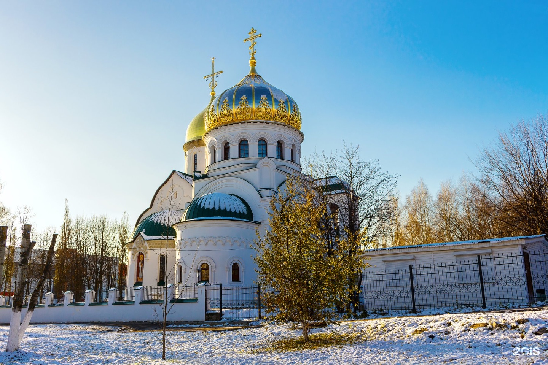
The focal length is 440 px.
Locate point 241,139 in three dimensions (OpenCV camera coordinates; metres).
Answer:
(-1.87, -2.43, 24.73)

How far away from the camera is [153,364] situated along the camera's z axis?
7.93m

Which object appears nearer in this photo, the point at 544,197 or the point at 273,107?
the point at 544,197

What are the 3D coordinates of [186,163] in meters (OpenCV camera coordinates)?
(-6.51, -1.43, 32.50)

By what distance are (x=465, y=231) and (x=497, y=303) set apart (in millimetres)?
15642

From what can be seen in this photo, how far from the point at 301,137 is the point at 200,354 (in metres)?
19.0

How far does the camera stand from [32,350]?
31.0ft

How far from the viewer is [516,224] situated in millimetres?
21312

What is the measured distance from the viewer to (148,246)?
22.0 meters

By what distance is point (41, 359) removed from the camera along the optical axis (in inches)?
341

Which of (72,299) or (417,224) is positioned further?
(417,224)

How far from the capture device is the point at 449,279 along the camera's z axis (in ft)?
46.6

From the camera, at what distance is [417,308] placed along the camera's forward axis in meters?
14.3

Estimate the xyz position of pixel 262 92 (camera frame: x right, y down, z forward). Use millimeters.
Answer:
(-642, -5122, 24906)

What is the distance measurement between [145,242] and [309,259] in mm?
14789

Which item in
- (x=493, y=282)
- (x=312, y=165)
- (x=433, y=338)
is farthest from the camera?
(x=312, y=165)

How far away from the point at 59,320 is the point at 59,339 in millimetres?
7492

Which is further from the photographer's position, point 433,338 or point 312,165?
point 312,165

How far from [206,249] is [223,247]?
799 mm

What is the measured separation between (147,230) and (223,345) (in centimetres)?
1437

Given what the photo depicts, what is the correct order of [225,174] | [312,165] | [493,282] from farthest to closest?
[225,174] > [312,165] > [493,282]

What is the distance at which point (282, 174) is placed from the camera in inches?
944

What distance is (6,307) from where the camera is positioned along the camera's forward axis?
19000 mm
